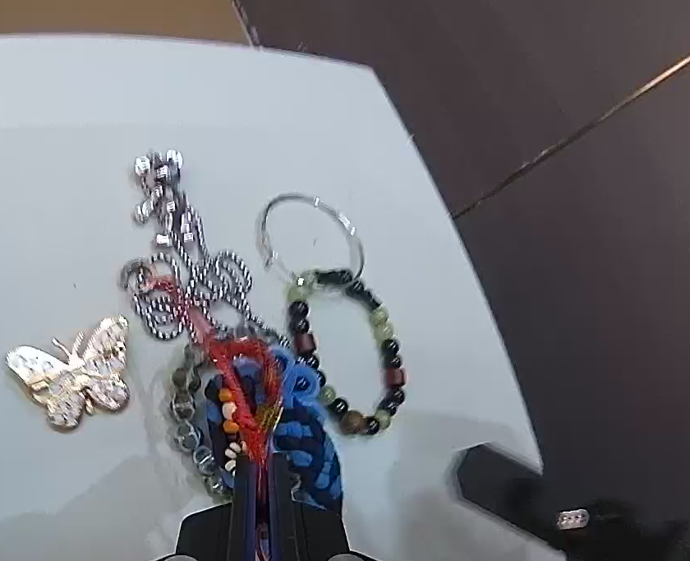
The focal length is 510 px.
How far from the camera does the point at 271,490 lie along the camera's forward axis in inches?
4.18

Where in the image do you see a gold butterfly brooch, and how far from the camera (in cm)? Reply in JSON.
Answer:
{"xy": [79, 375], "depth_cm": 14.2}

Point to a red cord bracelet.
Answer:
[247,383]

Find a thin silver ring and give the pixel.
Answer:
(309,235)

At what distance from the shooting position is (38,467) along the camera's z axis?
0.403 ft

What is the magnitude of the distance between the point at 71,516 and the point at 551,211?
0.615 m

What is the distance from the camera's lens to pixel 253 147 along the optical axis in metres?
0.232

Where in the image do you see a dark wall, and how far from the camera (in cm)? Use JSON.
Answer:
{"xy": [625, 21], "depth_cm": 48.9}

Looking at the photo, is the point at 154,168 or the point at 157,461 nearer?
the point at 157,461

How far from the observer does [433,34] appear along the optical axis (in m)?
0.699

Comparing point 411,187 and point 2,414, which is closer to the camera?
point 2,414

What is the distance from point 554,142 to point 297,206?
1.583ft

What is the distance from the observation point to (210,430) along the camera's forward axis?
0.501 feet

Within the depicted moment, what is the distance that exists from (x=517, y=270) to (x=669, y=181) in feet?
0.797

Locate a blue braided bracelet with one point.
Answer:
[305,424]

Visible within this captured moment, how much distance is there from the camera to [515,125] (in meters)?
0.628

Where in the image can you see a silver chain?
(186, 260)

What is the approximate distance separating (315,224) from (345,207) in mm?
24

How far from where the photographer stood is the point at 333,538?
9.1cm

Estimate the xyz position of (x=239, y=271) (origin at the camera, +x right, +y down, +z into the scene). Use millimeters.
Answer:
(-42, -4, 199)

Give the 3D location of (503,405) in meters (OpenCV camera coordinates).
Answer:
(0.089, 0.065, 0.264)

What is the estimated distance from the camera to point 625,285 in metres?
0.538

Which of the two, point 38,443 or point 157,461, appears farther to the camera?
point 157,461
